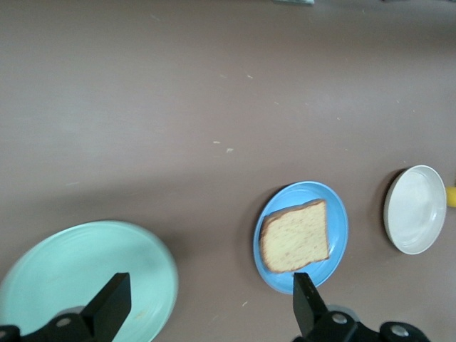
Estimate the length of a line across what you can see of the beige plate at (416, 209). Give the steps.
True span ≈ 19.7 cm
Opposite edges: (408, 253), (421, 165)
Span in pixels = sqrt((421 - 408)^2 + (253 - 165)^2) = 89 px
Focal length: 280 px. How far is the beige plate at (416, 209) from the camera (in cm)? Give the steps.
Distance = focal length * true span / span in pixels = 280 * 19.7 / 89 = 62.0 cm
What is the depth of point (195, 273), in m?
0.42
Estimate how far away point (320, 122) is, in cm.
50.0
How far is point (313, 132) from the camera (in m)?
0.49
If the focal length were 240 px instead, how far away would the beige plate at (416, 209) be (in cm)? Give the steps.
Distance = focal length * true span / span in pixels = 240 * 19.7 / 89 = 53.1 cm
